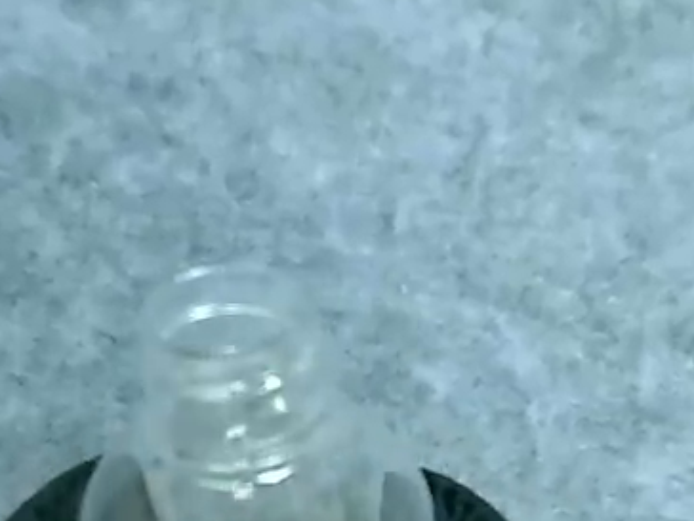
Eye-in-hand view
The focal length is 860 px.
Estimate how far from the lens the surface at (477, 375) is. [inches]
about 5.0 inches

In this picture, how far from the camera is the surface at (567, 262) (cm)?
about 12.1 centimetres

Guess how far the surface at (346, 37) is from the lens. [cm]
about 11.0 centimetres

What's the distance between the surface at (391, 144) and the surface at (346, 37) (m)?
about 0.015 metres

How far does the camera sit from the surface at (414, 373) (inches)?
about 5.0 inches

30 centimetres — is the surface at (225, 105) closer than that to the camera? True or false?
true

